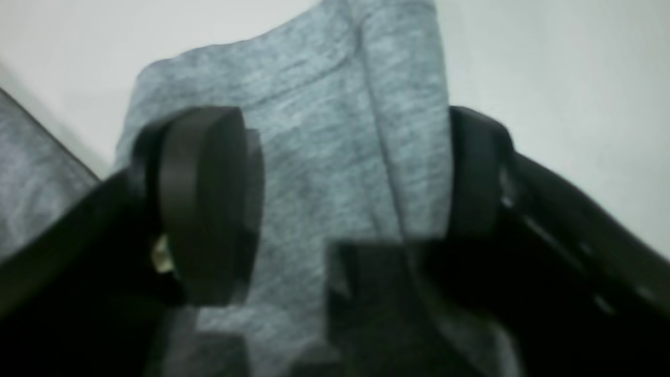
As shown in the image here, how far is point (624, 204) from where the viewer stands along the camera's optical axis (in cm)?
13.6

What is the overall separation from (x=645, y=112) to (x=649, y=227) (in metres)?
0.036

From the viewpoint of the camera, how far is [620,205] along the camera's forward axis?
0.137 m

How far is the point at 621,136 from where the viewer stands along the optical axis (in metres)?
0.139

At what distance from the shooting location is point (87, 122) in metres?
0.154

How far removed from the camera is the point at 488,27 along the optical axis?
0.147m

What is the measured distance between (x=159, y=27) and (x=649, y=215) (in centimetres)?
16.6

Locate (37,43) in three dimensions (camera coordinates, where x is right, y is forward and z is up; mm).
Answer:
(-99, 160, 48)

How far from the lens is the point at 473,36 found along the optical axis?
148 millimetres

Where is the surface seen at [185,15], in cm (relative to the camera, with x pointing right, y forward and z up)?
(-4.9, 15.5, 5.7)

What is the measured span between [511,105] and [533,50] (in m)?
0.020

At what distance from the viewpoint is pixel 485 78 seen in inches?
5.76

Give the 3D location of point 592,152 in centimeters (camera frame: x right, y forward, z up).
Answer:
(8.1, 14.0, 1.1)

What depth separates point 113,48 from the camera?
0.515 feet

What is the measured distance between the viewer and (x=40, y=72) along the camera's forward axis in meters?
0.159
